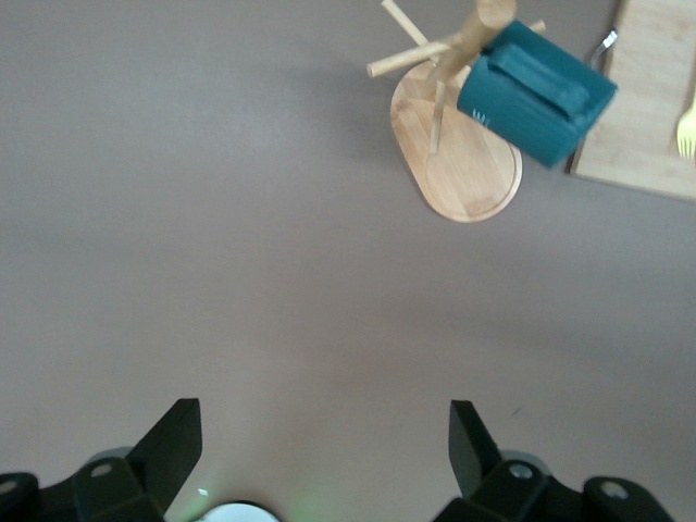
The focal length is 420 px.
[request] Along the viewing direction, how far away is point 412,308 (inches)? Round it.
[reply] 24 in
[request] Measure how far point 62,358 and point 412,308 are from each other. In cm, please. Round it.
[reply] 54 cm
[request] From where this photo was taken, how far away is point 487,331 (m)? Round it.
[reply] 0.62 m
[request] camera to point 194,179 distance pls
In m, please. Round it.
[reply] 0.58 m
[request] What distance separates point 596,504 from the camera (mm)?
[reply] 93 mm
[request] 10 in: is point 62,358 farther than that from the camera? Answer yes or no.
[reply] yes
